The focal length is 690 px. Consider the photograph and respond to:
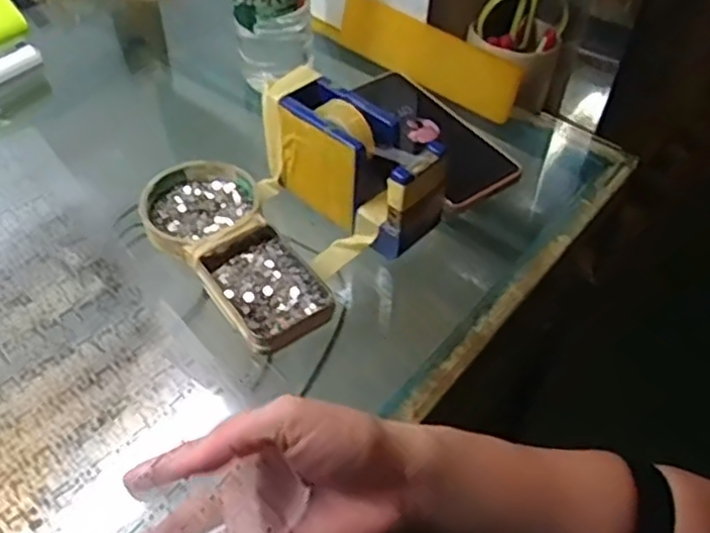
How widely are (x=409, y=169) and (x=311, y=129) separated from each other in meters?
0.07

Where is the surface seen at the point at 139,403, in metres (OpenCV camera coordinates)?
(-0.128, 0.081, 0.414)

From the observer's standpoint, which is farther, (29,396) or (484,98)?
(484,98)

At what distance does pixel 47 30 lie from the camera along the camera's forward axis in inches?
30.54

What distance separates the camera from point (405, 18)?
62.7 cm

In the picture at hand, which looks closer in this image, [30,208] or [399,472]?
[399,472]

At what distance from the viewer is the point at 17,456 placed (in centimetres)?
39.2

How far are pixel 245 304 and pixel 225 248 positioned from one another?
5.5cm

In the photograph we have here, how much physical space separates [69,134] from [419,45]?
1.728ft

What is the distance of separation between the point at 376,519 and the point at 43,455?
7.75 inches

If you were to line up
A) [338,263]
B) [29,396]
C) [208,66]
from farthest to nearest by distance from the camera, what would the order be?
1. [208,66]
2. [338,263]
3. [29,396]

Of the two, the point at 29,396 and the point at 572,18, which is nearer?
the point at 29,396

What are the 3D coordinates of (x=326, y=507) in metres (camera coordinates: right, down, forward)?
(-0.014, 0.115, 0.333)

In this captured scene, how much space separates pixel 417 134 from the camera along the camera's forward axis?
0.58m

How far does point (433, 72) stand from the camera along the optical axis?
0.62 metres

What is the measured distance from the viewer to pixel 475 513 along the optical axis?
344 mm

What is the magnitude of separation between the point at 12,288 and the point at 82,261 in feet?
0.16

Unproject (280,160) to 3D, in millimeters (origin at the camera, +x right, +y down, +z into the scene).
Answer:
(-55, -79, 518)

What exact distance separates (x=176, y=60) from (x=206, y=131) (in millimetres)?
106

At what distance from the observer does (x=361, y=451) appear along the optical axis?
0.32 m

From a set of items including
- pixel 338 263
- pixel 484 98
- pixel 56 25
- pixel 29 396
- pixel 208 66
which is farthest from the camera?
pixel 208 66

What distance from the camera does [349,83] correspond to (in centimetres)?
72.1

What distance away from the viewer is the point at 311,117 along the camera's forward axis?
1.542 feet
